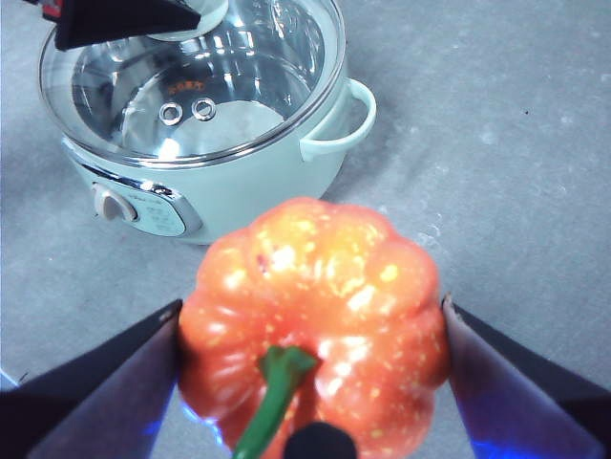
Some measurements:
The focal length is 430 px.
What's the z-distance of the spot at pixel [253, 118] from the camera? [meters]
Roughly 0.469m
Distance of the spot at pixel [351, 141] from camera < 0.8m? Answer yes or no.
Yes
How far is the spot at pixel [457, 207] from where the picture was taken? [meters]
Roughly 0.420m
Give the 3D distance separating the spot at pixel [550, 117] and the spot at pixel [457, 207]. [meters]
Roughly 0.159m
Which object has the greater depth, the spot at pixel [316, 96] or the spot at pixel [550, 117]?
The spot at pixel [550, 117]
